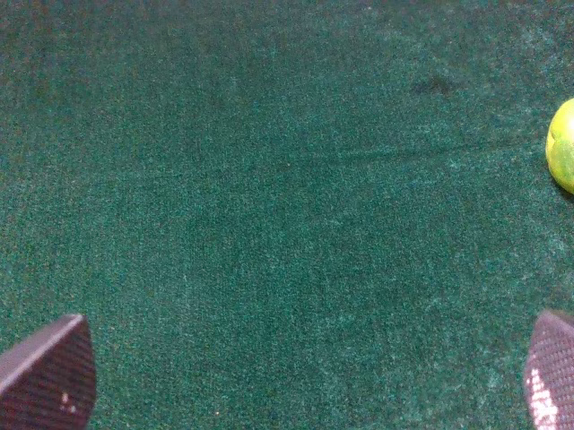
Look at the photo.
What is the remaining forward travel for the fingers to reach the ball? Measure in cm. Answer in JSON. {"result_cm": 30.2}
side-to-side offset of the ball from fingertips
Measure in cm. Answer in JSON. Positive means left. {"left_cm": -20.0}
